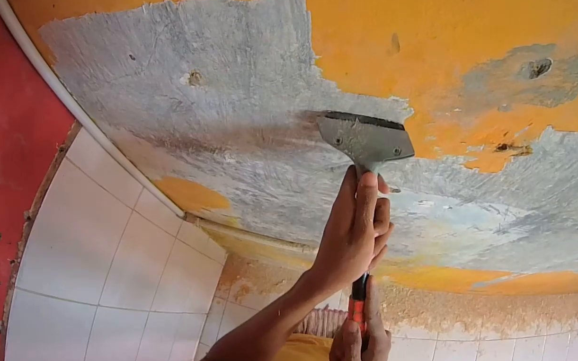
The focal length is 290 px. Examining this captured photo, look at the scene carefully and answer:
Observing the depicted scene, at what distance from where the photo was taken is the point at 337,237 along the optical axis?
28.6 centimetres

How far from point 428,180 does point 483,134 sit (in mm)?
128

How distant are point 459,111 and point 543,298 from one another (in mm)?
2042

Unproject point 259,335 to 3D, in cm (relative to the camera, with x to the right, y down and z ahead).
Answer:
(-4.1, 19.8, 33.2)

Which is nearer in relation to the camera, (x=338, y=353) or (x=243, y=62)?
(x=243, y=62)

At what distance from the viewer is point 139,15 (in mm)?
234

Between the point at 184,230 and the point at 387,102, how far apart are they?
3.316ft

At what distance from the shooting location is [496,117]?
224 mm

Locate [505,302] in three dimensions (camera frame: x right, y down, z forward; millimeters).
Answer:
(1298, 803, 1313)

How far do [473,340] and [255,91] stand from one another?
5.893ft

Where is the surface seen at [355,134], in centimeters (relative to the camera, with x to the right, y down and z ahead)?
(6.8, -4.7, 29.0)

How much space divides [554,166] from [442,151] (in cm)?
16.5

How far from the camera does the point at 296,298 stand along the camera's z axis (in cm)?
30.5

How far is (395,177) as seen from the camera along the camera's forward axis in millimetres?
389

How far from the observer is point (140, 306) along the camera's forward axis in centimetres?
85.0

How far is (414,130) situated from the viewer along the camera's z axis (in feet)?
0.929

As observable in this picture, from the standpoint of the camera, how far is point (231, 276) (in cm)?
159.2

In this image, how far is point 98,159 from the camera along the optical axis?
563 millimetres

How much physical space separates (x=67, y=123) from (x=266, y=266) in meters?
1.315

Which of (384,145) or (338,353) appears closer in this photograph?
(384,145)
